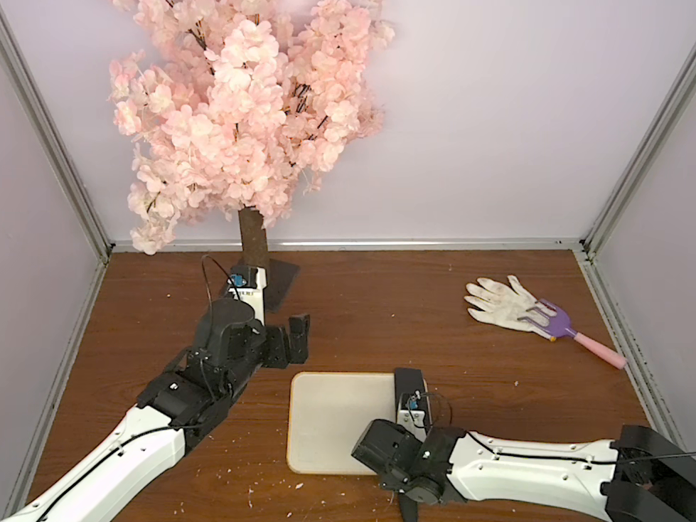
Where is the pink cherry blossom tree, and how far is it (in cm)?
(211, 134), 63.3 cm
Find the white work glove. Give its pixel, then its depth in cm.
(491, 301), 112.3 cm
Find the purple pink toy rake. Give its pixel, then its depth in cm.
(559, 327), 106.5 cm
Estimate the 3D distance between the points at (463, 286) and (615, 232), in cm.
39.2
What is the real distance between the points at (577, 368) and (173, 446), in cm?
82.9
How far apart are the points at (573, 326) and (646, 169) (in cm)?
35.5
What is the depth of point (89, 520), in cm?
45.7
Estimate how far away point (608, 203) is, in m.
1.164
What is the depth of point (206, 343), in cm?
57.9
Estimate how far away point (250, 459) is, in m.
0.906
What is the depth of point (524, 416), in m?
0.947
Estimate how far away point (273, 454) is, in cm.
91.3
